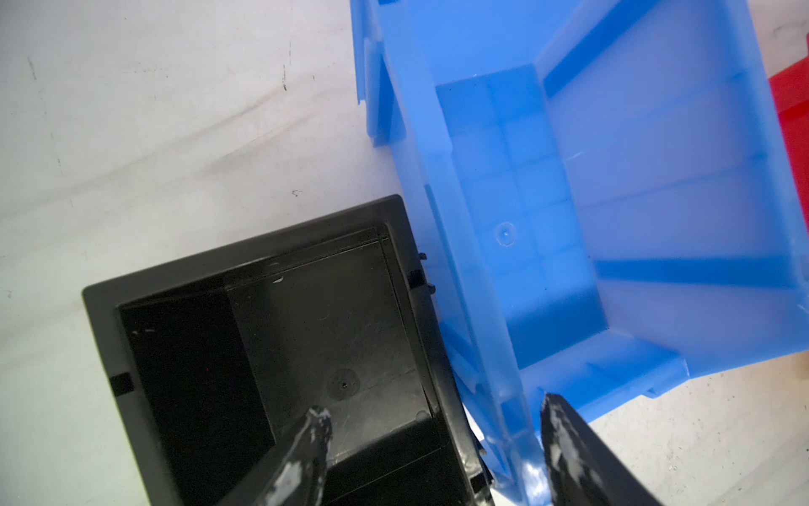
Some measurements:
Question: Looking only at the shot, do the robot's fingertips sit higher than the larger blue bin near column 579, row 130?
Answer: No.

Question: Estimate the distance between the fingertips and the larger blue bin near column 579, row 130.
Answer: 200 mm.

